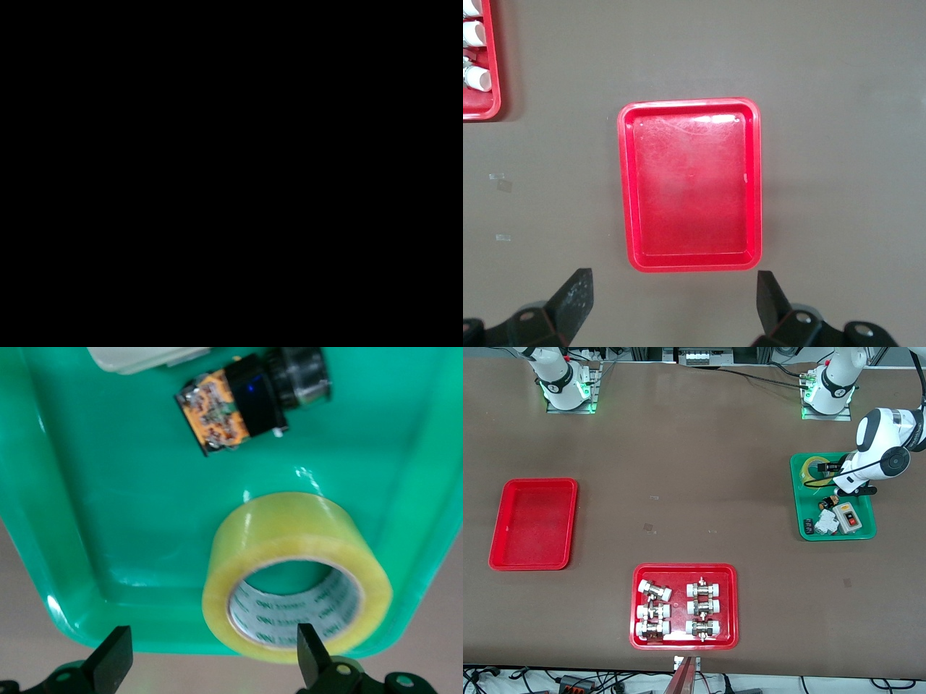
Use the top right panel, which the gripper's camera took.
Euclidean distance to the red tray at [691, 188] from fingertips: 40cm
